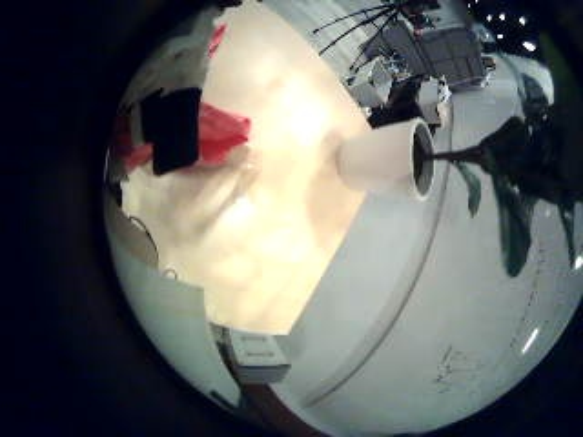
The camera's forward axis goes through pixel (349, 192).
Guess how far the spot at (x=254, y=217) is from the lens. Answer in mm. Roughly 244 millimeters from the viewpoint.
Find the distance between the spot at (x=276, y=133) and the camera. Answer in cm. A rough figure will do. Roughly 26 centimeters.
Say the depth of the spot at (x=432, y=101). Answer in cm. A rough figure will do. Depth: 71 centimeters.
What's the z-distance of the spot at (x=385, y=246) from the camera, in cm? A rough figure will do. Estimated at 76 centimeters.
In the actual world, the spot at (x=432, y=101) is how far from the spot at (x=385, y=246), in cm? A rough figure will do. My estimate is 99 centimeters.
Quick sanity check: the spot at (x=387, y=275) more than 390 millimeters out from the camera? Yes.
